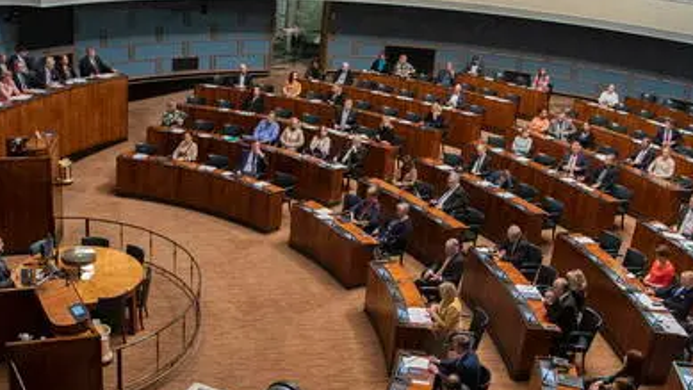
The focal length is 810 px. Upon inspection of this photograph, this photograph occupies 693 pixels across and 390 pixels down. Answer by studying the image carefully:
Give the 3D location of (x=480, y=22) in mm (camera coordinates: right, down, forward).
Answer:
(3906, -5060, 23658)

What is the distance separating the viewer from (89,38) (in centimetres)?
1897

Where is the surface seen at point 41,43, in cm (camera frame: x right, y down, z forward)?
(-673, -335, 1765)

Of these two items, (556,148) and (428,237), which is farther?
(556,148)

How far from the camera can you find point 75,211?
13.1m

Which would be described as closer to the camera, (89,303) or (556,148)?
(89,303)

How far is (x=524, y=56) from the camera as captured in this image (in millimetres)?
23633

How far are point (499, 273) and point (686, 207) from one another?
16.2 feet

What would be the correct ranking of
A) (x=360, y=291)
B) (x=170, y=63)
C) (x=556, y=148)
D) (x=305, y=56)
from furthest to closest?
1. (x=305, y=56)
2. (x=170, y=63)
3. (x=556, y=148)
4. (x=360, y=291)

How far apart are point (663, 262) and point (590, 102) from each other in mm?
10890

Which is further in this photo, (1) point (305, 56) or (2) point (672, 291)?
(1) point (305, 56)

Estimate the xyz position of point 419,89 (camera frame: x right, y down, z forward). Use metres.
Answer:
(1.79, -2.58, 19.85)

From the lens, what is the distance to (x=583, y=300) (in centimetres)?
924

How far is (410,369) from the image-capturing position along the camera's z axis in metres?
7.82

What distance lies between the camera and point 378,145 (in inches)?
582

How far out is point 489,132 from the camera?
1882 cm

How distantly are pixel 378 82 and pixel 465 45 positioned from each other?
535 cm

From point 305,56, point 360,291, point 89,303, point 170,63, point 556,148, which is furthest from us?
point 305,56

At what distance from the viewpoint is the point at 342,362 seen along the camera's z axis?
9495mm

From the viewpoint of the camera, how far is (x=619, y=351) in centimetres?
1006

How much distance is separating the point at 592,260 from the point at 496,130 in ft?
27.1

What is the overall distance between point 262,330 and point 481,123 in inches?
384

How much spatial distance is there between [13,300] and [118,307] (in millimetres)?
1159
